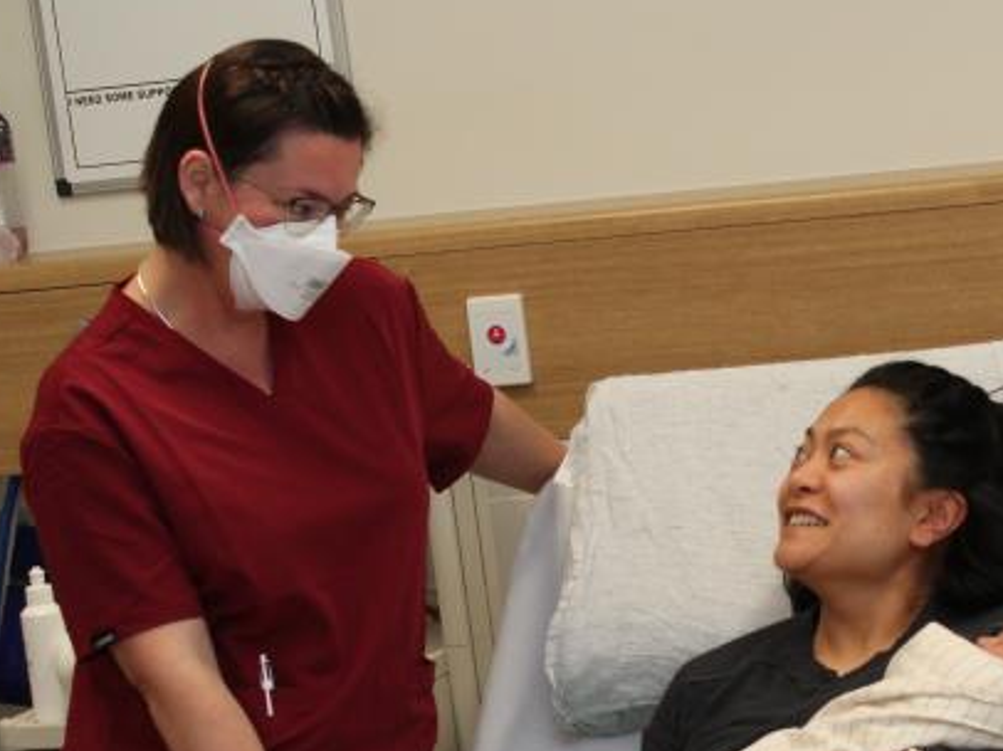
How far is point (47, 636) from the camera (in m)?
2.764
